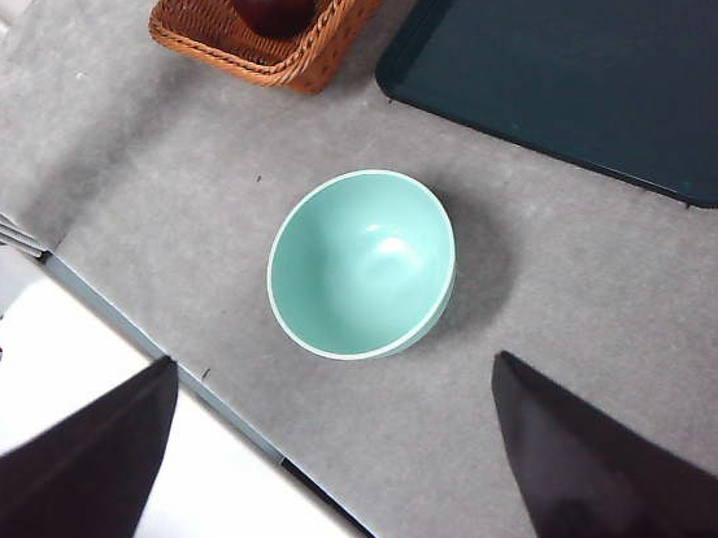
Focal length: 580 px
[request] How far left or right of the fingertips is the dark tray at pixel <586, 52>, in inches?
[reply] 6.6 in to the right, more or less.
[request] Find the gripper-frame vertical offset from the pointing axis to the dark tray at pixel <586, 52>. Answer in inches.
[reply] The gripper should go 1.6 in up.
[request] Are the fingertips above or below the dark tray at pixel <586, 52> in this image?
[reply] The fingertips appear below the dark tray at pixel <586, 52> in the image.
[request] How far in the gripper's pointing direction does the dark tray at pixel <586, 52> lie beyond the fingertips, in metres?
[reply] I'd say 0.309 m.
